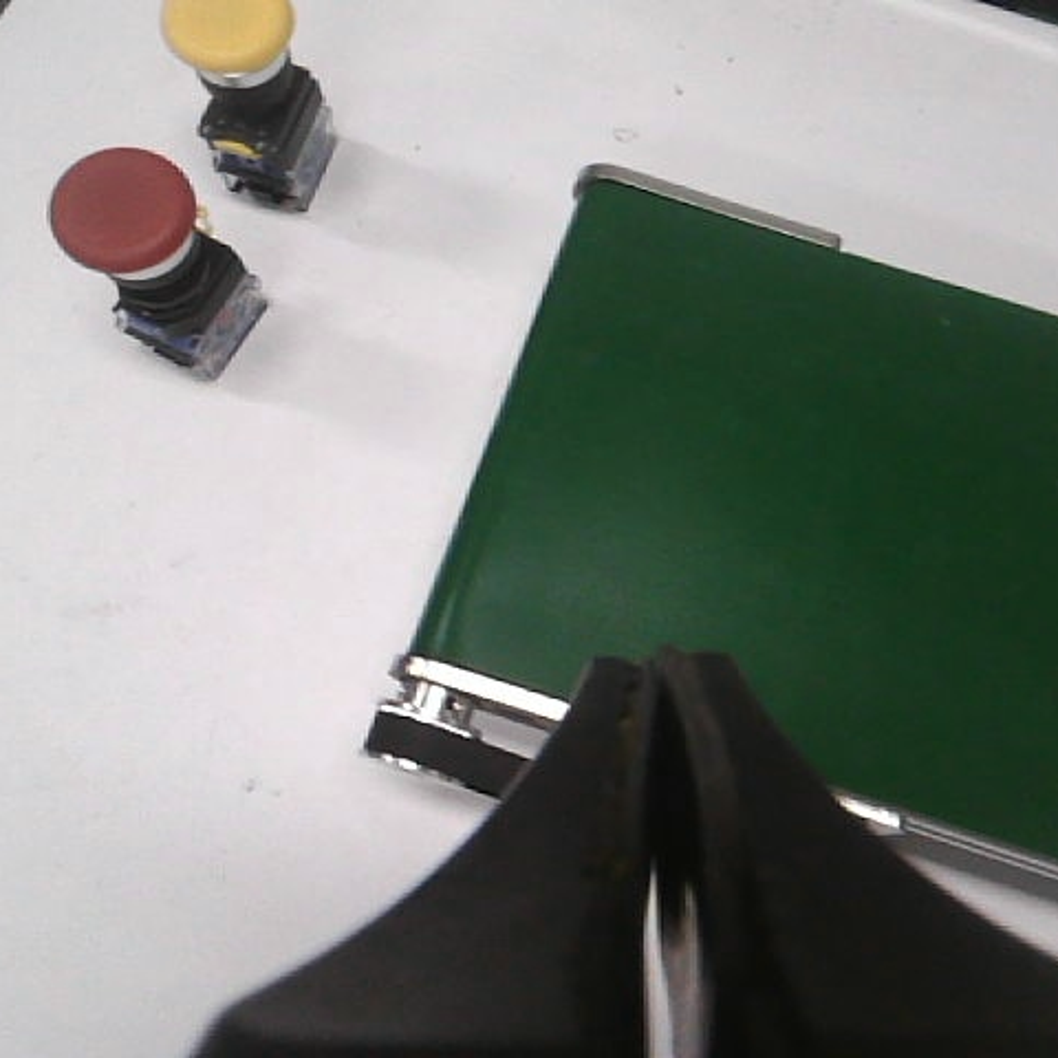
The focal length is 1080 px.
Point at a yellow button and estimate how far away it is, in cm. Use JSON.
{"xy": [217, 34], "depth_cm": 32.2}
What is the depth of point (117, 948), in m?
0.302
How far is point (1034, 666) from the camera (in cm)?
28.2
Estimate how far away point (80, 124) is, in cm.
39.5
